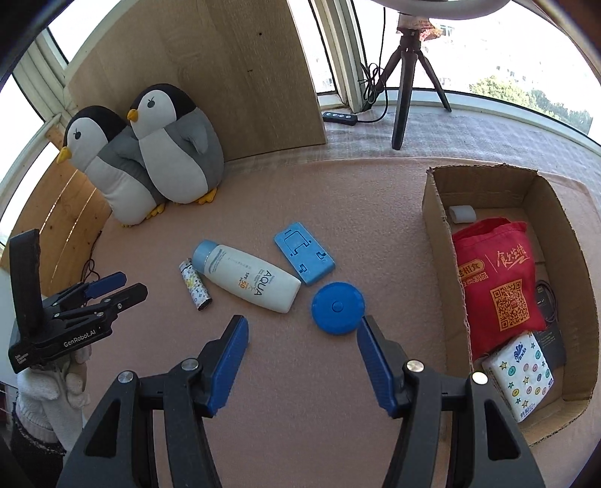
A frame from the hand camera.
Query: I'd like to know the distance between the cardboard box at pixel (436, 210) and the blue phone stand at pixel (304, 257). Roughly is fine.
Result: Around 14 cm.
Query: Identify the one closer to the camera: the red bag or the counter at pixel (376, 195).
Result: The red bag.
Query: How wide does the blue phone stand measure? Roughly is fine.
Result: Around 4 cm.
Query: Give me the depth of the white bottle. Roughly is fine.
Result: Around 23 cm.
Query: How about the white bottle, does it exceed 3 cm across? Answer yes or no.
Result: Yes.
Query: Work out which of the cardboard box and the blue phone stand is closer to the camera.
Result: The cardboard box.
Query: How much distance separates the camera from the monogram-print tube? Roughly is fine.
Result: Around 27 cm.
